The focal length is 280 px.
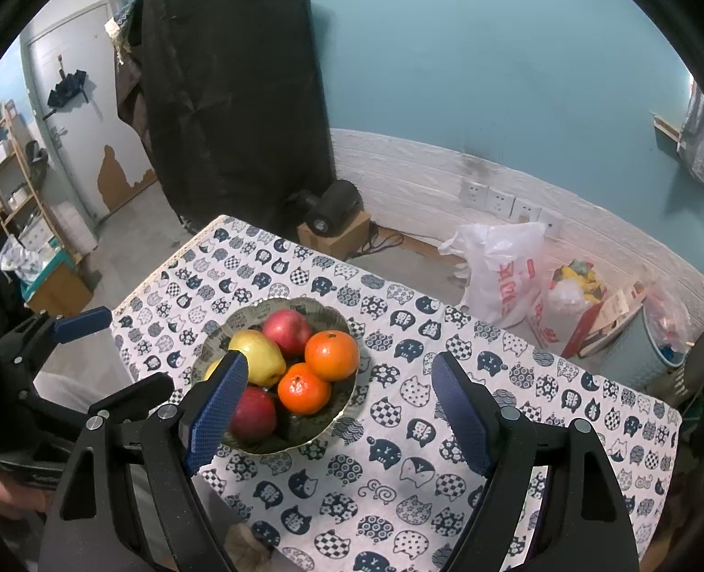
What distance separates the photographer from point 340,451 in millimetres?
290

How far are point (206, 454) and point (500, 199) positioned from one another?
86.9 centimetres

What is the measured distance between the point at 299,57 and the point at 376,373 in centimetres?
89.4

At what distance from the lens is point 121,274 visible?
119.5cm

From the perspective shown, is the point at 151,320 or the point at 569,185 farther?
the point at 569,185

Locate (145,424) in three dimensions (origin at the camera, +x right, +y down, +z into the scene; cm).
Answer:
(-6.5, 4.4, 6.2)

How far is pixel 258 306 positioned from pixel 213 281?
0.545ft

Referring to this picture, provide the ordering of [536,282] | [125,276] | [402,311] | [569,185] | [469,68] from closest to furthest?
[402,311], [469,68], [569,185], [536,282], [125,276]

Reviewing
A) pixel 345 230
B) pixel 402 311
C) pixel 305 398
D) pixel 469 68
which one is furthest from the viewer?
pixel 345 230

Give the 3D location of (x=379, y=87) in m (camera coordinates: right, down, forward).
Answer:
(0.089, -0.599, 0.695)

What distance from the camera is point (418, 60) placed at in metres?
0.565

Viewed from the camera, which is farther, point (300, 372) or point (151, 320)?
point (151, 320)

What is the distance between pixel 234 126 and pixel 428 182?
611 millimetres

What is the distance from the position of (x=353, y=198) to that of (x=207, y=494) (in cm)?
98.7

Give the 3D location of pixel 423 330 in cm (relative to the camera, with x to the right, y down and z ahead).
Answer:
(10.1, 6.3, 38.5)

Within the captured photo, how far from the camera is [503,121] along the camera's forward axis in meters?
0.561

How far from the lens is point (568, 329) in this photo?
557 millimetres

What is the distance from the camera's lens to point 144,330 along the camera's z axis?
44.4 centimetres

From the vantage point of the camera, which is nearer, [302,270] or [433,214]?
[302,270]

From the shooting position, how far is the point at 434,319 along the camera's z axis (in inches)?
15.46

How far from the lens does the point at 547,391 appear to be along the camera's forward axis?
1.013ft

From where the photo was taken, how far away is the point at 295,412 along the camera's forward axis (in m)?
0.317

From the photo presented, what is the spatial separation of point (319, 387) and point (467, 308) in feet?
2.077
